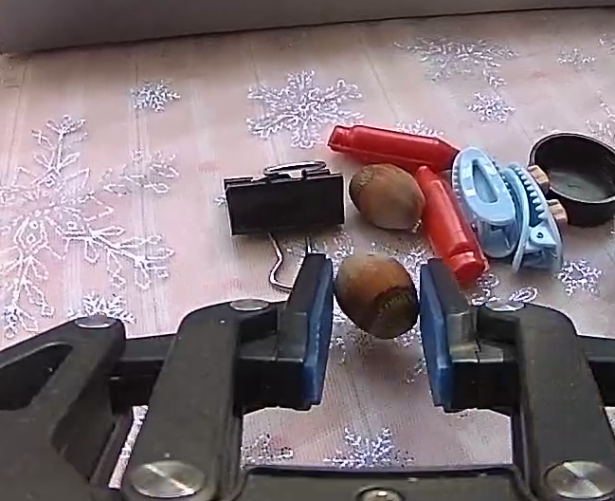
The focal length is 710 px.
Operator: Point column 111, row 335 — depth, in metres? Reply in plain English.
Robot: 0.098 metres from the camera.
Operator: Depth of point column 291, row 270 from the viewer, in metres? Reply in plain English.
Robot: 0.198 metres or so.
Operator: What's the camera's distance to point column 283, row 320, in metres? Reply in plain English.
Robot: I'd estimate 0.111 metres.
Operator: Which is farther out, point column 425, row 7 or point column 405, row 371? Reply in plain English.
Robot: Point column 425, row 7, it's more distant.
